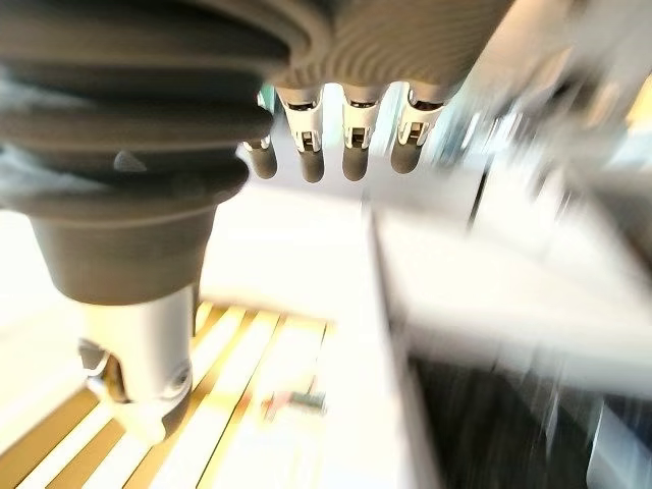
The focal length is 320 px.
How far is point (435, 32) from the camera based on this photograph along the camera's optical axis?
6.8cm

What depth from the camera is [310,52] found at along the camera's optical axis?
2.59 inches

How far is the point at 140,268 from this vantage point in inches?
2.89

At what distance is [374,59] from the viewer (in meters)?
0.074

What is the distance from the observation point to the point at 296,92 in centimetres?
11.0

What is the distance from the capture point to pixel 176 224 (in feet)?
0.230

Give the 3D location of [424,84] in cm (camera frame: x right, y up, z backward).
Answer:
(3.1, 4.9, -8.9)

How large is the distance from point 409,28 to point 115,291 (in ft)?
0.285

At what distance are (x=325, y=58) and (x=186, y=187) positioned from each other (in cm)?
4.2

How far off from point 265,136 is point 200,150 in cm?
1.5

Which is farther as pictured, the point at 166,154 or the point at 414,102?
the point at 414,102

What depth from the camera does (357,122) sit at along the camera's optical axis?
0.142 m

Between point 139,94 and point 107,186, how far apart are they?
1.7 cm

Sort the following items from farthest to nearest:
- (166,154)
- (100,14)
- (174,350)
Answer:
1. (174,350)
2. (166,154)
3. (100,14)

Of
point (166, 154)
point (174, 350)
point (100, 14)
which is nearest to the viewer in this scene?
point (100, 14)

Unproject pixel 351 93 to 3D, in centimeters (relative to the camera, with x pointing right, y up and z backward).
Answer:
(1.4, 5.9, -11.3)

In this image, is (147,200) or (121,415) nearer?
(147,200)

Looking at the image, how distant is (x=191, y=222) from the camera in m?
0.072

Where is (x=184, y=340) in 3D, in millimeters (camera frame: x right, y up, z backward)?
(-41, -26, -104)

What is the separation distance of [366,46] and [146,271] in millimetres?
70

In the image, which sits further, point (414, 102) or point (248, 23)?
point (414, 102)

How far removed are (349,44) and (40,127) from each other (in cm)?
5.9

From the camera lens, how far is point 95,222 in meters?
0.058
